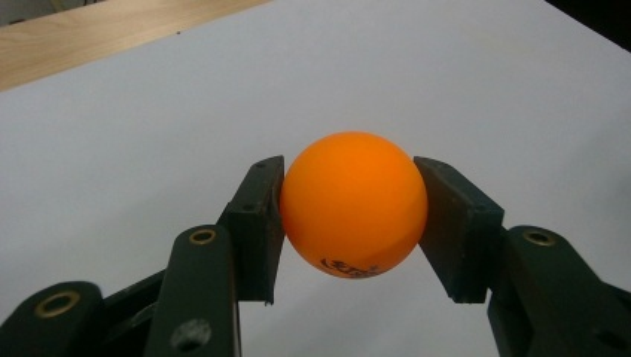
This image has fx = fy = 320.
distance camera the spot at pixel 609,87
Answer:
The scene depth at the spot at pixel 609,87 is 0.317 meters.
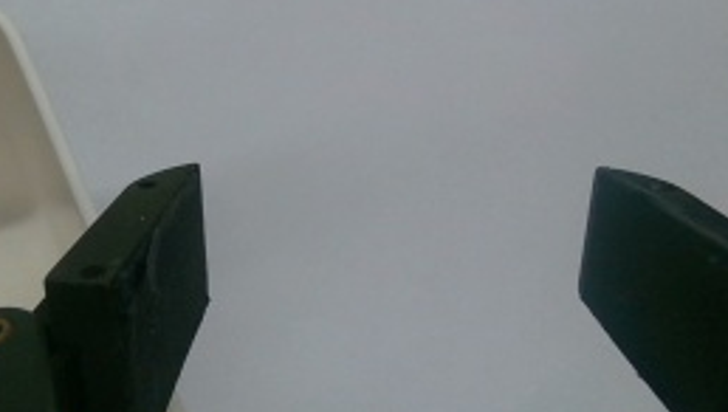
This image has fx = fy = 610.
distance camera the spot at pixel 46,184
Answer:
The scene depth at the spot at pixel 46,184 is 0.205 meters.
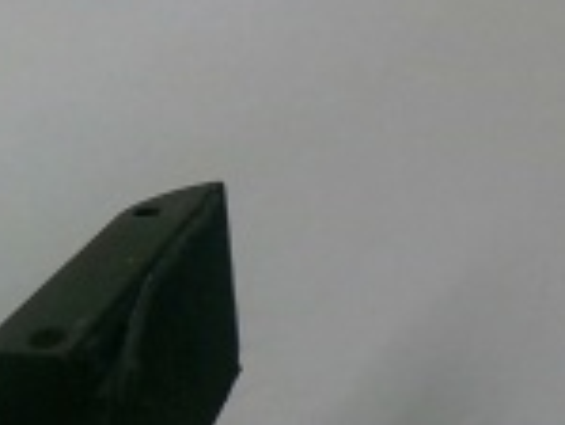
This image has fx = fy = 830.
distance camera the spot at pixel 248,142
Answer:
The scene depth at the spot at pixel 248,142 is 0.203 meters.
